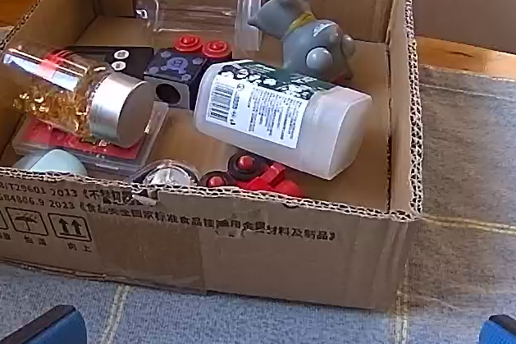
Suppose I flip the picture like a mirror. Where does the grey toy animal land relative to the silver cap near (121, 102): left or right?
Left
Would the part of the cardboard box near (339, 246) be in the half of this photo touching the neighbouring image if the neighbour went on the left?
No
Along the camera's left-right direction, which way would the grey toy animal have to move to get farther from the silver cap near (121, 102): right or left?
Right
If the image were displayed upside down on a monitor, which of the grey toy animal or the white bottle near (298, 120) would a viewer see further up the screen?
The white bottle
